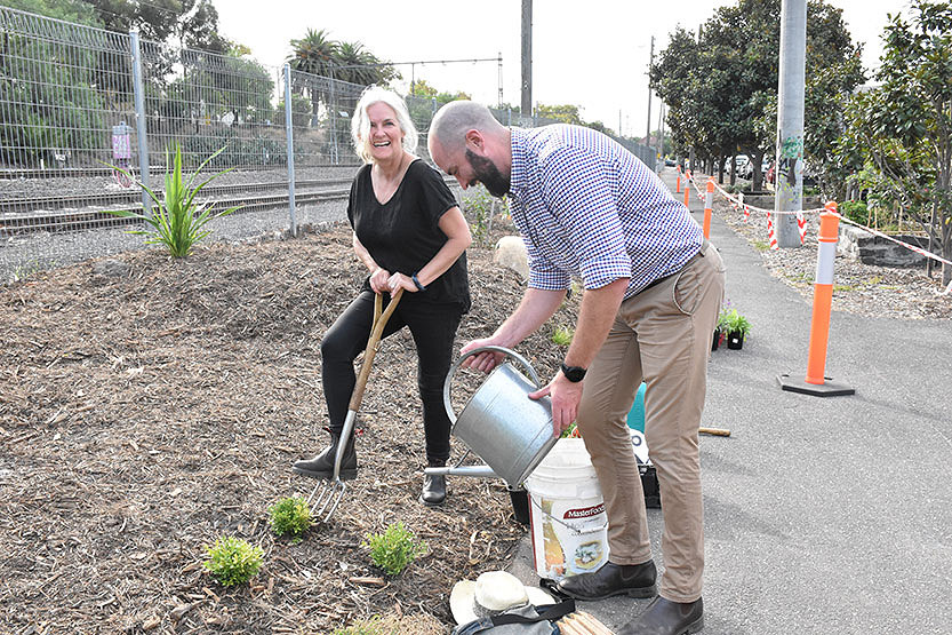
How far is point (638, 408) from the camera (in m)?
4.129
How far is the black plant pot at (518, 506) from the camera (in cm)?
378.3
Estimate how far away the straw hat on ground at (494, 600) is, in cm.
283.0
